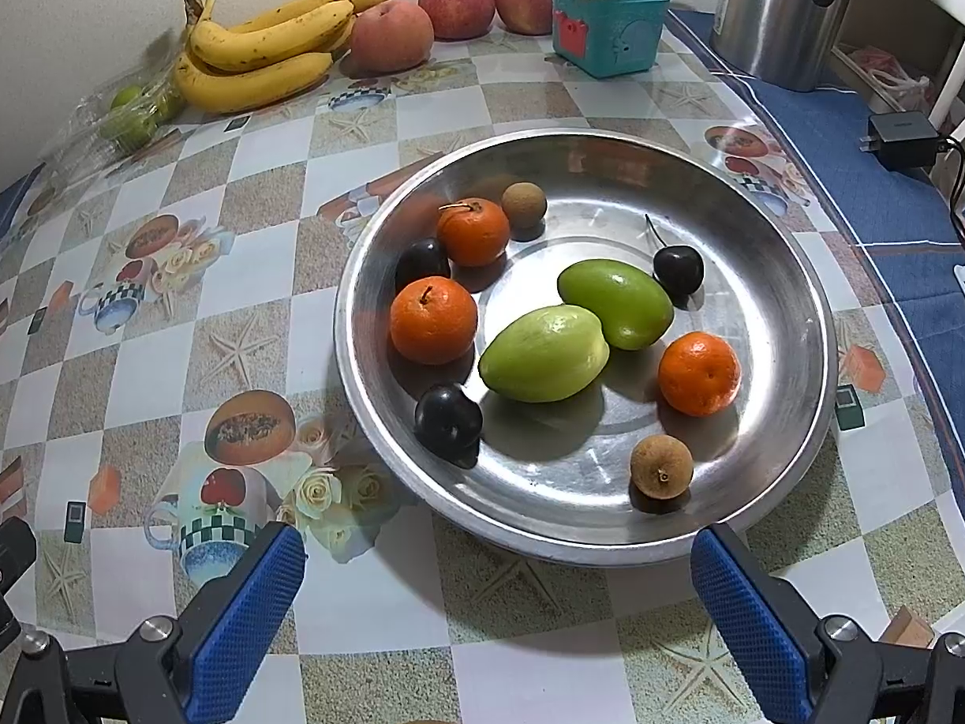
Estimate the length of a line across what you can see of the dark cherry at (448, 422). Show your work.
Actual size ≈ 2.9 cm
Edges: (423, 395), (471, 447)
Apparent size = √((471 − 423)² + (447 − 395)²) = 71 px
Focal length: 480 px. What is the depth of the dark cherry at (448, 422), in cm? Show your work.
Depth = focal length × actual size ÷ apparent size = 480 × 2.9 ÷ 71 = 19.6 cm
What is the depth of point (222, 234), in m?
0.277
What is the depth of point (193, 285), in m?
0.260
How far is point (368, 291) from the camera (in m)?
0.217
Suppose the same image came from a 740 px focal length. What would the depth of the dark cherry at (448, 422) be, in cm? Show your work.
Depth = focal length × actual size ÷ apparent size = 740 × 2.9 ÷ 71 = 30.2 cm
